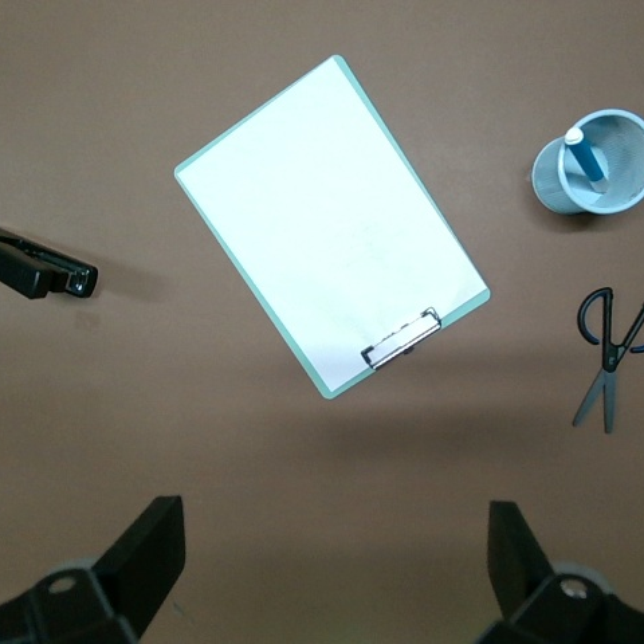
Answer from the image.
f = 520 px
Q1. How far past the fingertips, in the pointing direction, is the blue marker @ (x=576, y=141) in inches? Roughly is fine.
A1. 12 inches

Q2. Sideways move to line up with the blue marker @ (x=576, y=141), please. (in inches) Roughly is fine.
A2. 7 inches right

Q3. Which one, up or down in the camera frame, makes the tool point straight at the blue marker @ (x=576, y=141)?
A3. up

